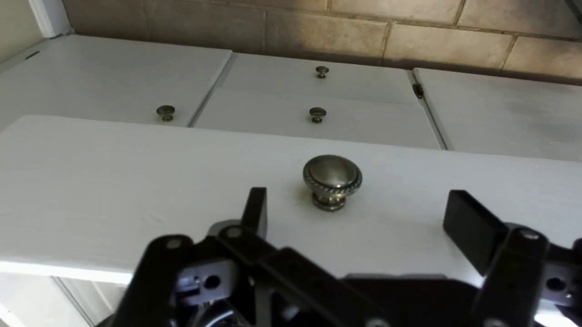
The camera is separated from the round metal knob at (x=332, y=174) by 17.4 cm.
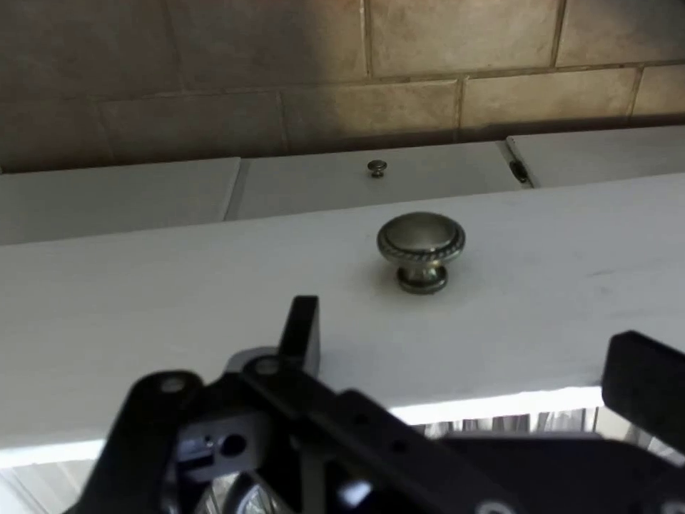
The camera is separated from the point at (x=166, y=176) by 85.3 cm.
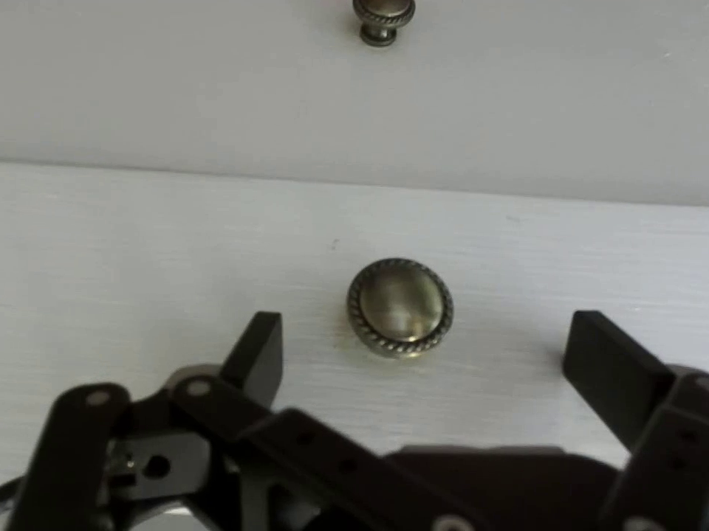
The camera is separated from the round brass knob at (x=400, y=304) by 17.6 cm.
